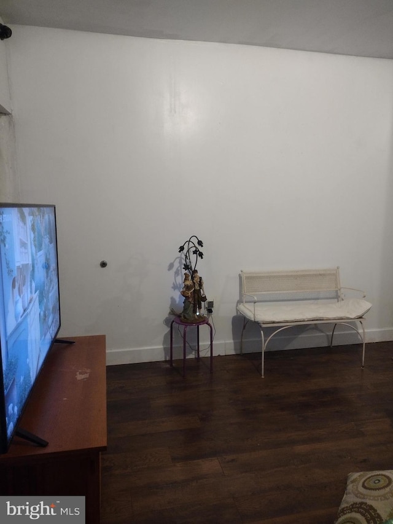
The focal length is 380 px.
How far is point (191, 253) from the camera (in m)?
3.33
